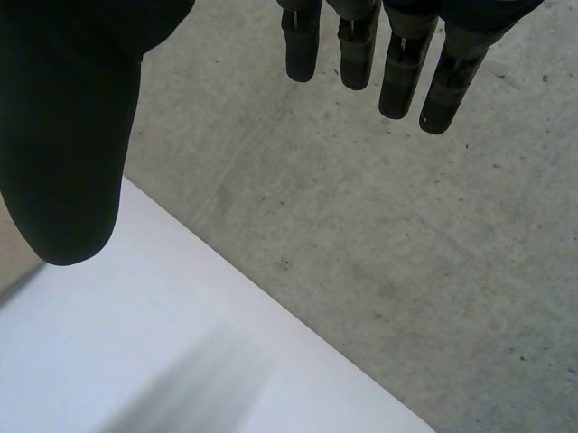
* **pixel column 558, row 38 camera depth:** 552 mm
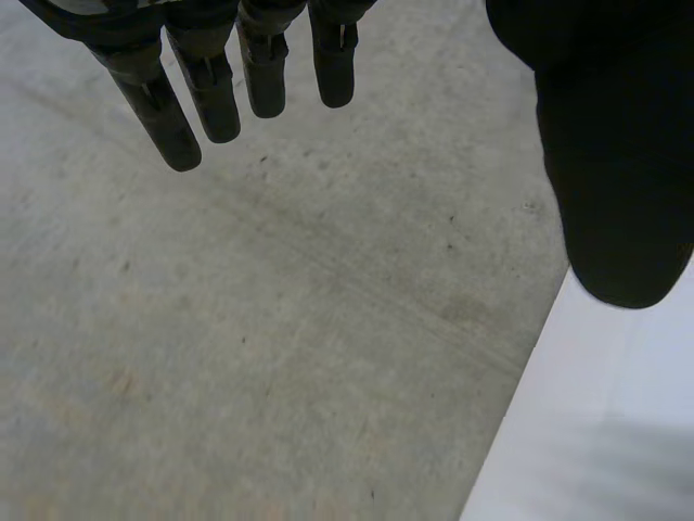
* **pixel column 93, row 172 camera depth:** 544 mm
